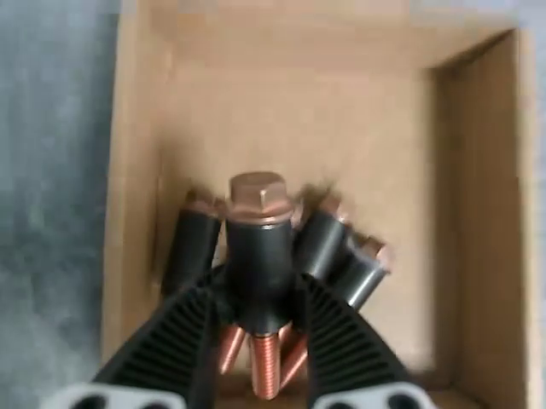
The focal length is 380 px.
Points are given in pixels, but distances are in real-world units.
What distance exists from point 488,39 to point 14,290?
0.749 ft

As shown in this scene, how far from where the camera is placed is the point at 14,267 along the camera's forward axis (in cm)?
16.5

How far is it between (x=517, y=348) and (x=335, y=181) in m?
0.100

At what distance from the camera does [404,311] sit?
180 mm

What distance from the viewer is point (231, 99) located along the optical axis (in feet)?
0.596

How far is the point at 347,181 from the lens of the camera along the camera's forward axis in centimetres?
18.4

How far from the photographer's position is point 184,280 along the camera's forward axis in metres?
0.156

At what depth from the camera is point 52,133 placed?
173 millimetres

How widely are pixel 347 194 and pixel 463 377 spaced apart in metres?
0.100

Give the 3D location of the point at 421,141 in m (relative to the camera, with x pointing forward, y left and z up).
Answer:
(0.190, -0.068, 0.031)

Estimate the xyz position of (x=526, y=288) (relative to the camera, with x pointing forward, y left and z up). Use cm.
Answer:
(14.7, -9.3, -3.2)

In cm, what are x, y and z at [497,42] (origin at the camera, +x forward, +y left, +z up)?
(16.7, -9.3, 7.1)

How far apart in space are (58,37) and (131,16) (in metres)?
0.063

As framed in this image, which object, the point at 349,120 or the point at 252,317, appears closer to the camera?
the point at 252,317

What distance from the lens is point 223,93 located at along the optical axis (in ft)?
0.595

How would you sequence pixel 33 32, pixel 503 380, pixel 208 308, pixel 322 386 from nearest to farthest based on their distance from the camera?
pixel 322 386 → pixel 208 308 → pixel 503 380 → pixel 33 32

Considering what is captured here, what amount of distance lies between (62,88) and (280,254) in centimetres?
13.9

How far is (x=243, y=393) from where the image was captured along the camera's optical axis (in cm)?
16.6

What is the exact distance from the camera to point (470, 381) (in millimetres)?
173

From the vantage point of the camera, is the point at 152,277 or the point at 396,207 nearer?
the point at 152,277

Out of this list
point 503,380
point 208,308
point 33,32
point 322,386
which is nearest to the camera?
point 322,386

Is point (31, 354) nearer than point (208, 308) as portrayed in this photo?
No

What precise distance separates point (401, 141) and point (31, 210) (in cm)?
17.3
